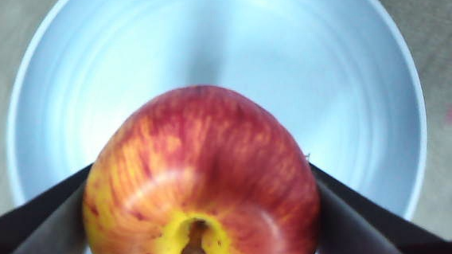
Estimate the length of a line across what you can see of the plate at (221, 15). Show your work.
Physical size ≈ 18.8 cm
Opposite edges: (22, 63), (418, 76)
Size in the image = √((418 - 22)² + (76 - 63)²) = 396 px
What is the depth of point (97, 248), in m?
0.094
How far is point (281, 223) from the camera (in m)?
0.090
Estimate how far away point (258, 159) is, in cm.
8.9
